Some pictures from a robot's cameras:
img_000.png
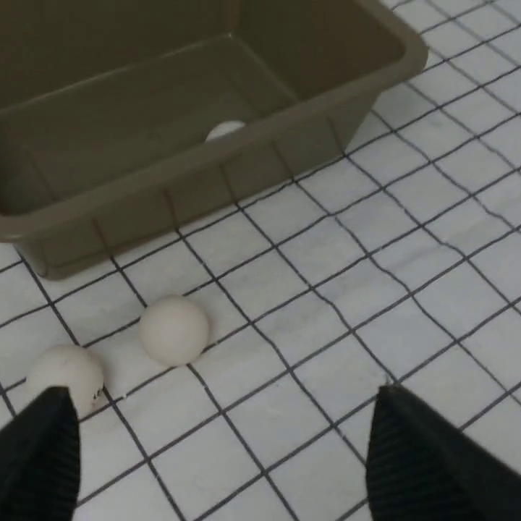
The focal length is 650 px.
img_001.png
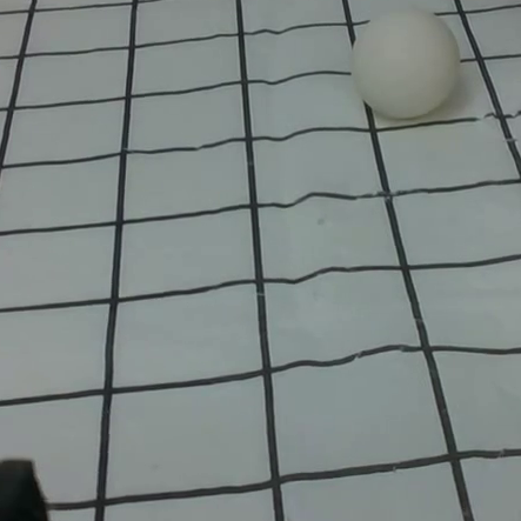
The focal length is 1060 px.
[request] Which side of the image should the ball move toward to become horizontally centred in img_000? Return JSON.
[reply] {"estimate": "right"}
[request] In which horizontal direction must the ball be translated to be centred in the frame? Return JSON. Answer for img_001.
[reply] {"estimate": "left"}
